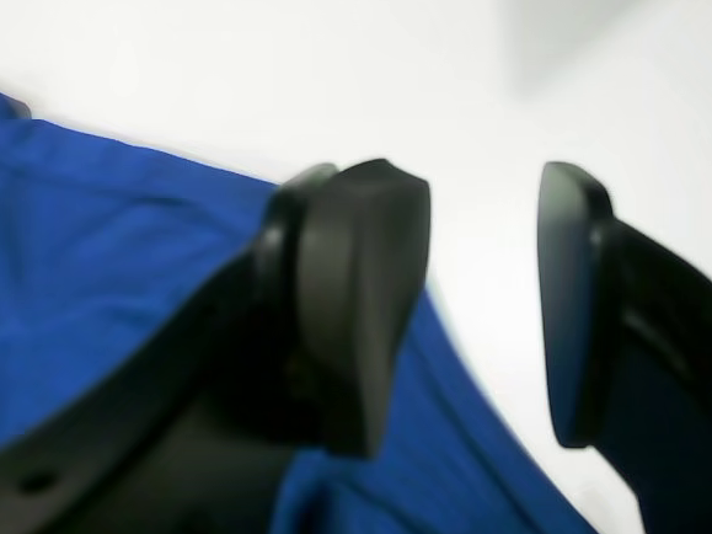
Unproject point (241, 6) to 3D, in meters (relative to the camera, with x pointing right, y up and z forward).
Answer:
(-0.053, 0.126, 0.341)

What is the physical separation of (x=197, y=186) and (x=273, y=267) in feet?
0.809

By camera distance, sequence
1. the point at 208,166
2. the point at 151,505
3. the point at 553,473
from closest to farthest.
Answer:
the point at 151,505, the point at 553,473, the point at 208,166

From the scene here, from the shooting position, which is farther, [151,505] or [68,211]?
[68,211]

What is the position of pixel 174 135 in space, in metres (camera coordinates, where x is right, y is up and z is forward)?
(-0.084, 0.063, 0.344)

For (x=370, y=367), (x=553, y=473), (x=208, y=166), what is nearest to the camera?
(x=370, y=367)

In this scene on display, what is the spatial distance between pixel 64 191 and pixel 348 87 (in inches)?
6.78

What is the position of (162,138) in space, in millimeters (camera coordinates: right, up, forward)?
(-90, 62, 348)

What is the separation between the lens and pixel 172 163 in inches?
13.24

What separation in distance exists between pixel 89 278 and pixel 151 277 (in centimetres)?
4.3

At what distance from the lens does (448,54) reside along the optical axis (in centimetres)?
26.4

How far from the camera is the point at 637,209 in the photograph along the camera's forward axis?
0.208 m

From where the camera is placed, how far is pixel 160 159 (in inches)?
13.46

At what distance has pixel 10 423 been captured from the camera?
36.4 centimetres

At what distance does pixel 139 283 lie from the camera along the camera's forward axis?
332 mm

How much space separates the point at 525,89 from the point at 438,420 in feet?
0.405

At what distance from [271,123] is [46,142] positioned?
15.2 cm

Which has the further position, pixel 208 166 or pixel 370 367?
pixel 208 166

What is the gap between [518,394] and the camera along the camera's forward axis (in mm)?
220

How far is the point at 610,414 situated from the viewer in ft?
0.291

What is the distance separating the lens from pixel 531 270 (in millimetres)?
226

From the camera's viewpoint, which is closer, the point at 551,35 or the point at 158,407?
the point at 158,407

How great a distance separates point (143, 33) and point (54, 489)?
355 millimetres
